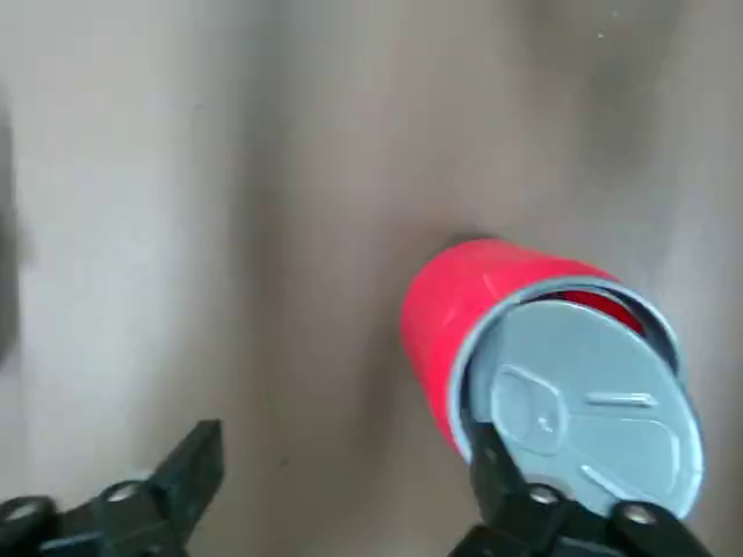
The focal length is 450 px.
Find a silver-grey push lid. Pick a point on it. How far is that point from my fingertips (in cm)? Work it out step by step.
Where the fingertips would meet: at (349, 431), depth ≈ 15.6 cm
Silver-grey push lid: at (592, 414), depth ≈ 31.5 cm
Forward = object depth − fingertip depth = 31.5 − 15.6 = 15.9 cm
Right of the fingertips ≈ 16.3 cm
Down from the fingertips ≈ 4.1 cm
Total distance = √(forward² + right² + down²) = √(15.9² + 16.3² + 4.1²) = 23.1 cm
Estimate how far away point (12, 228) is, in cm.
46.6
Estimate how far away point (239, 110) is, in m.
0.460
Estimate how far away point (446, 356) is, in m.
0.316
